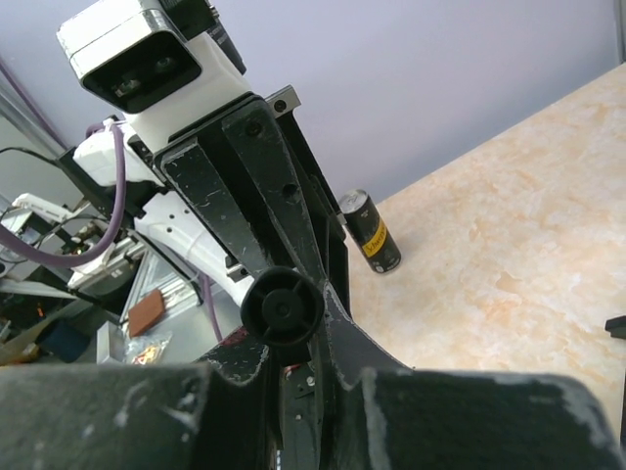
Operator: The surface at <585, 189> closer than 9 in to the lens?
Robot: Nope.
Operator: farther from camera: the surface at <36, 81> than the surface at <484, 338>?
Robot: Yep.
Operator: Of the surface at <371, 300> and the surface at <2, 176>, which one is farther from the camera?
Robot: The surface at <2, 176>.
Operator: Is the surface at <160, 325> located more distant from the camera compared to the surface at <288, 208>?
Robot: Yep.
